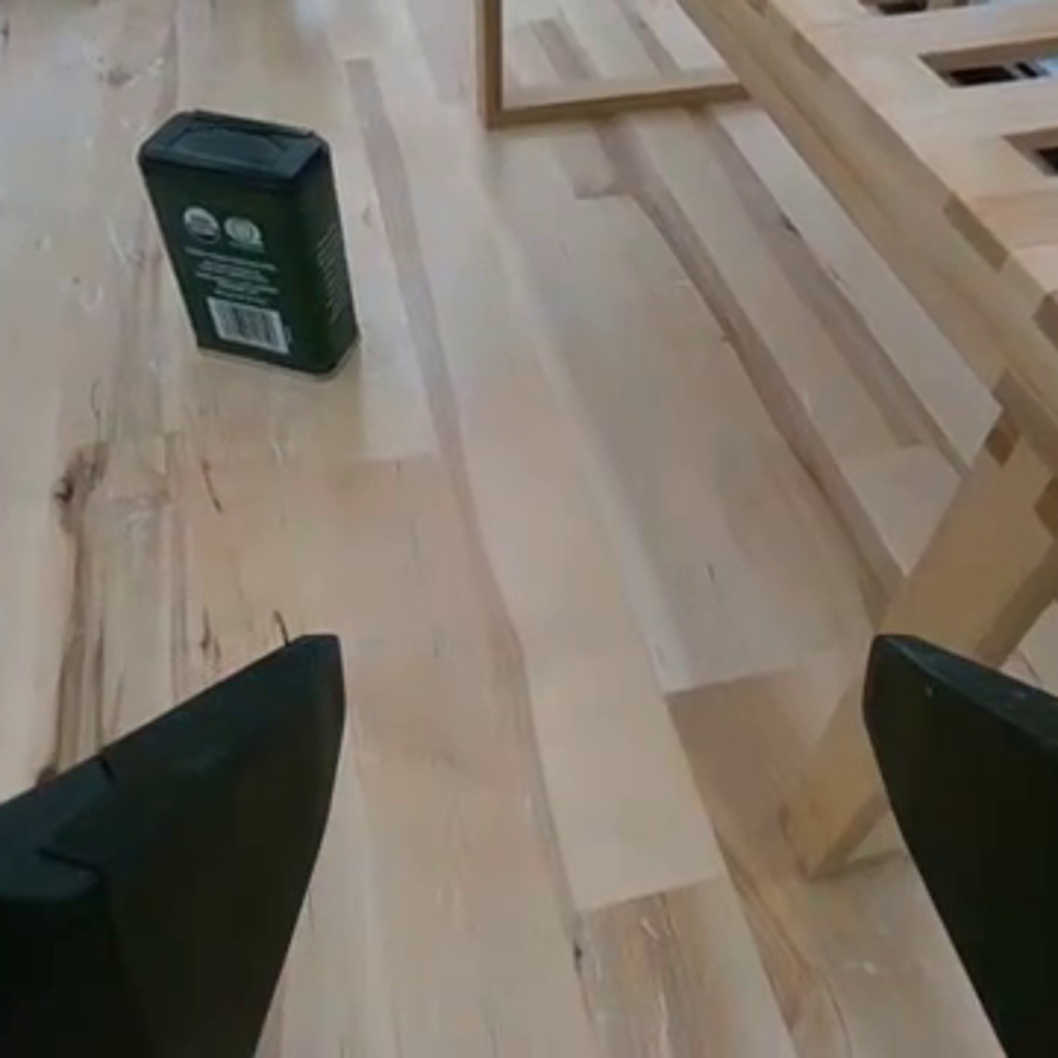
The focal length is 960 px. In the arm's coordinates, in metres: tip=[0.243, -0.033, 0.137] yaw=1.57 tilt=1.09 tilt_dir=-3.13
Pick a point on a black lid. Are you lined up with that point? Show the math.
Black lid: pixel (227, 145)
Going straight down, the gripper lands at: (575, 1036)
Gap right in the picture ≈ -0.109 m
Gap up in the picture ≈ 0.243 m
Picture right, in the arm's axes = (cos(yaw), sin(yaw)) = (cos(1.57), sin(1.57)) = (0.001, 1.000)
Picture up, in the arm's axes = (-sin(yaw), cos(yaw)) = (-1.000, 0.001)
Move = gap right × picture right + gap up × picture up = -0.109 × (0.001, 1.000) + 0.243 × (-1.000, 0.001) = (-0.243, -0.109) m
Goal = tip + move = (0.243, -0.033) + (-0.243, -0.109) = (0.000, -0.142) m
Distance to move = √((-0.243)² + (-0.109)²) = 0.266 m
Lined up (within 0.02 m)? 0.266 ≥ 0.02, so no
